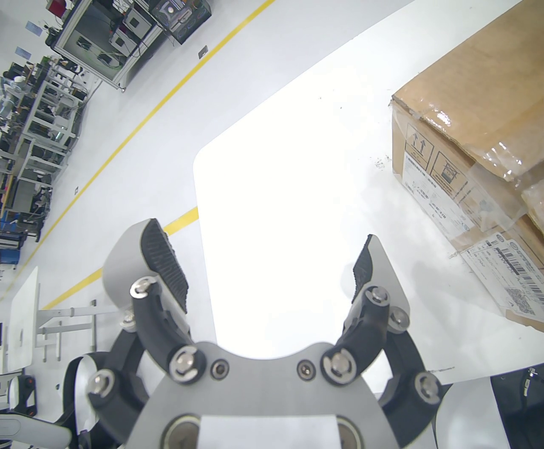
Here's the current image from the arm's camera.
please estimate depth for point (x=66, y=294)
a. 4 ft
b. 8 ft
b.
At what distance from the camera does point (x=185, y=269) appear?
a. 3 ft
b. 11 ft
c. 4 ft
d. 7 ft
c.
Which of point (x=182, y=414) and point (x=70, y=25) is at the front, depth-wise?
a. point (x=182, y=414)
b. point (x=70, y=25)
a.
What's the distance from my viewpoint to point (x=148, y=201)?
a. 3 ft
b. 6 ft
b.
